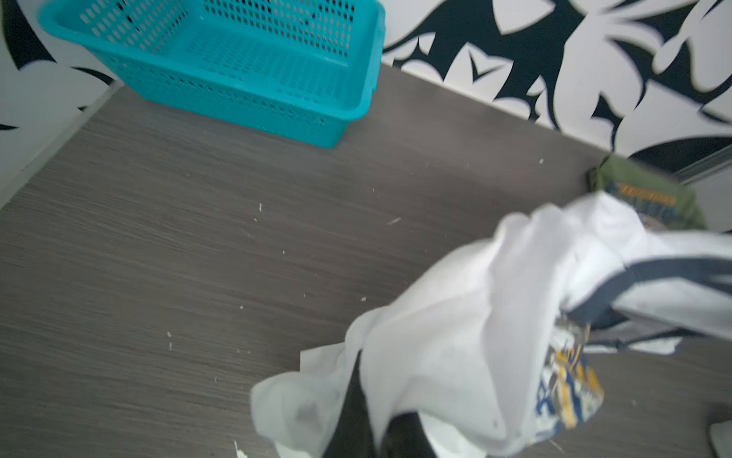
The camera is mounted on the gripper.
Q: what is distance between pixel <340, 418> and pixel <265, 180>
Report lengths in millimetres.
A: 342
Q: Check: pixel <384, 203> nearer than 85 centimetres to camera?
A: yep
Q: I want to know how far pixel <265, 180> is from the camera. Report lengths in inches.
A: 14.1
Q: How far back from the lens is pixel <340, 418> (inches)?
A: 2.5
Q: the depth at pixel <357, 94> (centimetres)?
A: 35.8
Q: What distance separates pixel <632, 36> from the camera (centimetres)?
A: 45.2
